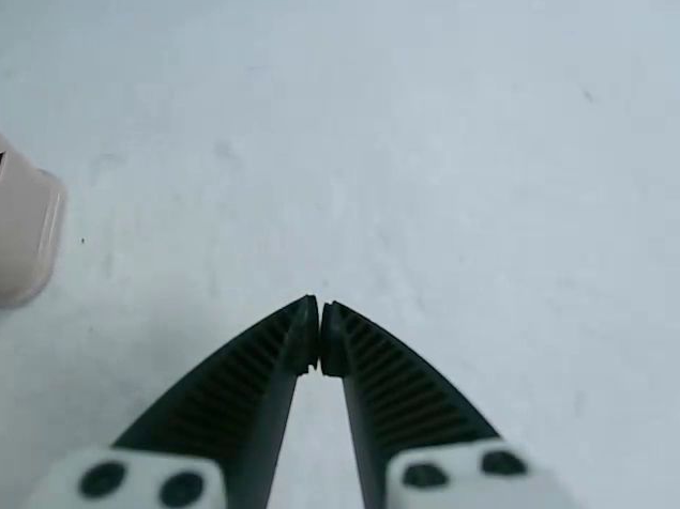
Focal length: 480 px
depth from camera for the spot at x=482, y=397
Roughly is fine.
0.21 metres
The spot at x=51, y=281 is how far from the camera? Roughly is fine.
0.23 metres
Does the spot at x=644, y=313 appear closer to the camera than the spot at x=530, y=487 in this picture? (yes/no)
no
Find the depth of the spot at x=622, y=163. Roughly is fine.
0.25 metres
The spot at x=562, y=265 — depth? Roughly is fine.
0.23 metres
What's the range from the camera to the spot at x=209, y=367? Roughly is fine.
0.11 metres
